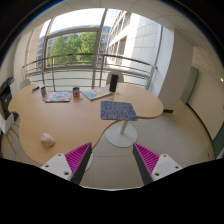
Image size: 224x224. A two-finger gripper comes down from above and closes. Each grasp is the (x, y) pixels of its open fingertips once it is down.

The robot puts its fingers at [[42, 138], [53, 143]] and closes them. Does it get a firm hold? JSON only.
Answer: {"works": false, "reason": "slips"}

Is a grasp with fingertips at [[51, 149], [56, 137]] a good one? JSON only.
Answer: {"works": false, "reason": "slips"}

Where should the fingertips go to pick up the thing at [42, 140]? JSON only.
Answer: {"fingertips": [[45, 146], [50, 135]]}

